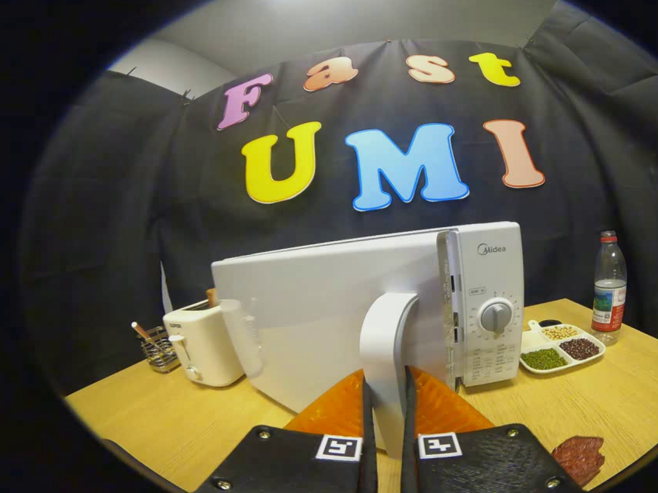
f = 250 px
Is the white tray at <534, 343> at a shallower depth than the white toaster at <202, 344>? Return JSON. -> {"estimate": true}
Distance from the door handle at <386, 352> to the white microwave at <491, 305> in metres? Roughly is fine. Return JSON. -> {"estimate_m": 0.19}
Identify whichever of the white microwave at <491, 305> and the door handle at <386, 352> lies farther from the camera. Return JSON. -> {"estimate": "white microwave"}
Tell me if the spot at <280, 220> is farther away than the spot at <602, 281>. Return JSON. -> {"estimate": true}
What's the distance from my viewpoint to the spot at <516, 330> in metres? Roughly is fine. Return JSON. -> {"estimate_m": 0.21}
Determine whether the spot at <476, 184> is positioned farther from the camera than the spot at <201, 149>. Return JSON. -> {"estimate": false}
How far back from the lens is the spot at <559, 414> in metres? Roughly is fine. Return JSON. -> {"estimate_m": 0.12}
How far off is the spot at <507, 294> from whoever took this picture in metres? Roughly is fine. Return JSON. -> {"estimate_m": 0.22}
